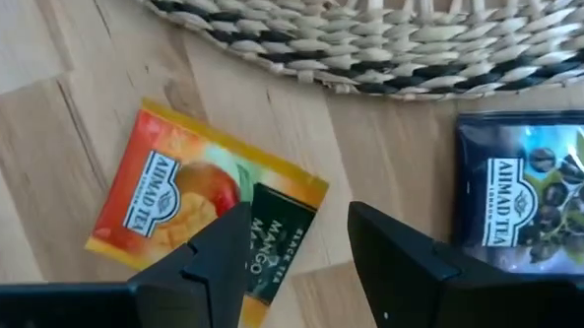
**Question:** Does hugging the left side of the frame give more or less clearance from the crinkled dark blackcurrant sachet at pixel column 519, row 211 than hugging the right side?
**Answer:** more

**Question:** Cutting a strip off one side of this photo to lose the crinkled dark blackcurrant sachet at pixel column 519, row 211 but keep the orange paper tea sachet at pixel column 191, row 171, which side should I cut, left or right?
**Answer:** right

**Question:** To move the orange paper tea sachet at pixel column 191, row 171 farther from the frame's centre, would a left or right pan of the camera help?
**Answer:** right

